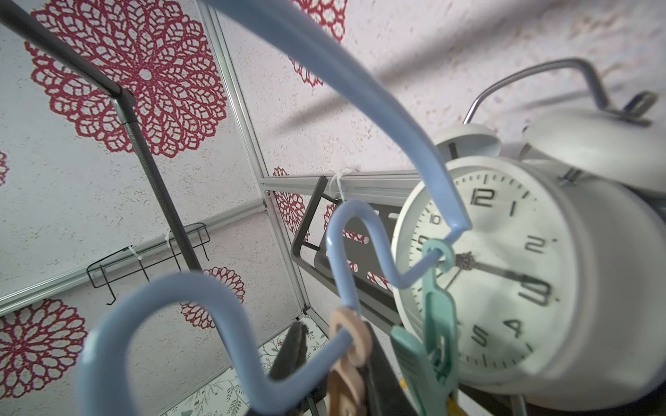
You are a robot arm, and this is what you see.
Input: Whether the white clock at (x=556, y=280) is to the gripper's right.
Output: Yes.
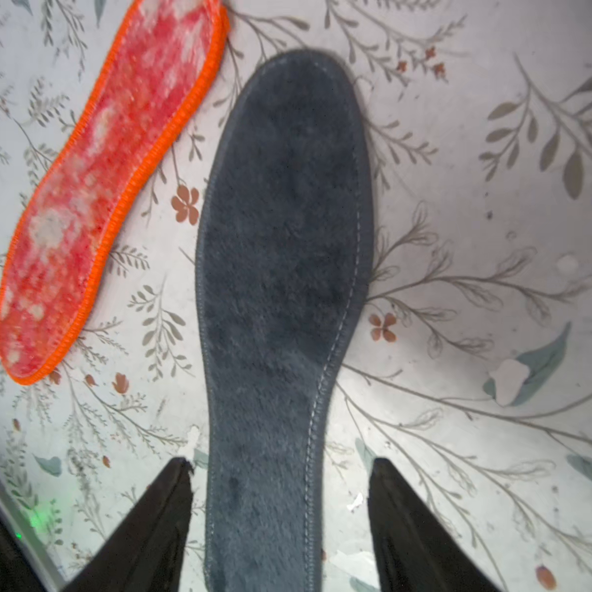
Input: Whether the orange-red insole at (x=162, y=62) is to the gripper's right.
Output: No.
